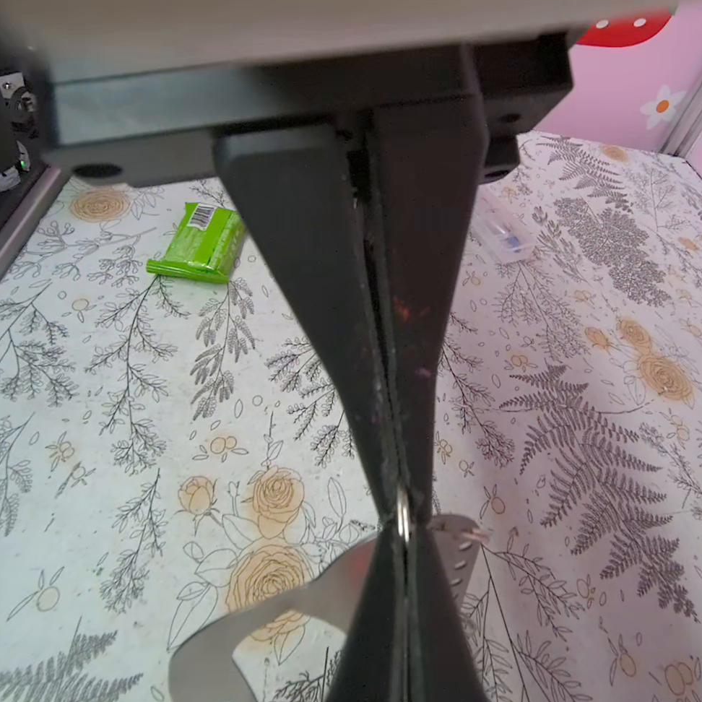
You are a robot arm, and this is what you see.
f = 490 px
Q1. Which way should I jog the tool to line it up with the green packet at (196, 253), left or right?
A1. left

Q2. how far is the green packet at (196, 253) in front of gripper along the direction its pointing
Use cm. Number only.
A2. 25.3

